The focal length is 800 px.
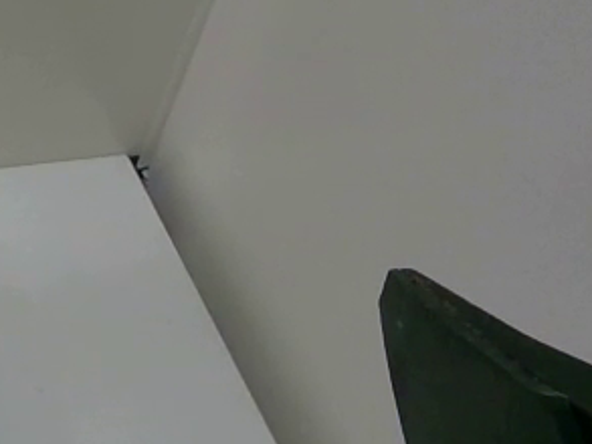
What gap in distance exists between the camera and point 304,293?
1.940 feet

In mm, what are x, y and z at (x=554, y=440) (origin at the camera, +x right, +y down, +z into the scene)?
(25, 21, 81)

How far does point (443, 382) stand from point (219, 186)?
55.4cm

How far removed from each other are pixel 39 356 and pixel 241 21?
0.293 m

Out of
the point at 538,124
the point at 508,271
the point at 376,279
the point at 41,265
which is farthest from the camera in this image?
the point at 41,265

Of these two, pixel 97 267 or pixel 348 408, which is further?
pixel 97 267

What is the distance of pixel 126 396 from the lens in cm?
57.1

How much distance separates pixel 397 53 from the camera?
487 millimetres

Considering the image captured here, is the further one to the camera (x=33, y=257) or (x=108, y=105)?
(x=108, y=105)

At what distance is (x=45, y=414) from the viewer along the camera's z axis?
534 millimetres

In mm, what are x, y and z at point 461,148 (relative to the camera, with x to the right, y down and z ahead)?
(91, -42, 461)

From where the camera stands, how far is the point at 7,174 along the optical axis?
0.650m

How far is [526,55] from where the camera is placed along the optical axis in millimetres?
420

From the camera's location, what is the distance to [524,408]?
89 mm

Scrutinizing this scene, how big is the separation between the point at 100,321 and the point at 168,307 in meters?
0.061

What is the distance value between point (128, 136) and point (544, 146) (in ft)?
1.322

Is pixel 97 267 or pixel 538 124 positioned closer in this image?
pixel 538 124

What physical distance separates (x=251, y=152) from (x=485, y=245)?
222 millimetres

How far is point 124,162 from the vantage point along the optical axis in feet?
2.358

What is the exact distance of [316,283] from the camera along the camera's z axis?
1.899 ft

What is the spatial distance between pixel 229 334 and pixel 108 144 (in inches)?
7.99

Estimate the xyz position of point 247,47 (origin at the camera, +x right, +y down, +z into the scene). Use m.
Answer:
(-0.038, -0.134, 0.604)

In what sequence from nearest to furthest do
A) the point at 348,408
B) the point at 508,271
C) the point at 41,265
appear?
1. the point at 508,271
2. the point at 348,408
3. the point at 41,265
